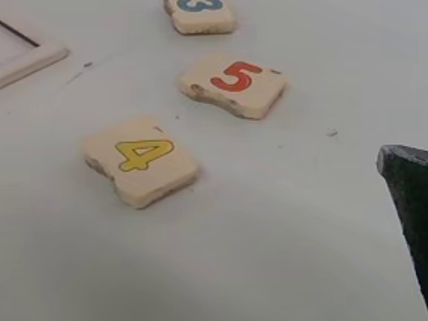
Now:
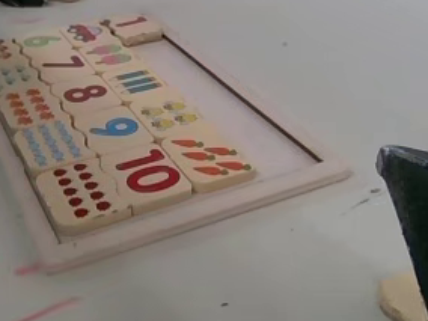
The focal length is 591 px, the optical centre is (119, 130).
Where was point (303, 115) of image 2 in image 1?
[24, 6]
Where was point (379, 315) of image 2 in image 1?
[85, 169]
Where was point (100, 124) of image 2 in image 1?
out of view
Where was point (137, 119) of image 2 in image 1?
out of view
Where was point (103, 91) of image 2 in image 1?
out of view
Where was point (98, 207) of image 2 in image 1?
out of view
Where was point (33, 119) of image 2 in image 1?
out of view
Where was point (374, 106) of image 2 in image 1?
out of view
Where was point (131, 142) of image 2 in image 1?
out of view
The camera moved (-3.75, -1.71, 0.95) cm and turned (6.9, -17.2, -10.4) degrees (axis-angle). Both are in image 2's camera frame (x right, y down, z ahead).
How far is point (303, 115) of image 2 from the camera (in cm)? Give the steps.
In image 1: (24, 6)
Lens distortion: small
Corrected for the turn = (24, 6) rotated by (-6.9, 17.2, 10.4) degrees = (219, 80)
Shift in x = 219 - 303 = -84 px
Pixels from centre = 219 - 119 = 100 px
Depth = (focal length * move right - pixels from centre * move ahead) / shift = (591 * (-3.75) - 100 * 0.95) / (-84) = (-2216.25 - 95) / (-84) = -2311.25 / (-84) = 27.5 cm
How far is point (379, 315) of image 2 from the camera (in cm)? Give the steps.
In image 1: (85, 169)
Lens distortion: small
Corrected for the turn = (85, 169) rotated by (-6.9, 17.2, 10.4) degrees = (252, 253)
Shift in x = 252 - 379 = -127 px
Pixels from centre = 252 - 119 = 133 px
Depth = (focal length * move right - pixels from centre * move ahead) / shift = (591 * (-3.75) - 133 * 0.95) / (-127) = (-2216.25 - 126.35) / (-127) = -2342.6 / (-127) = 18.4 cm
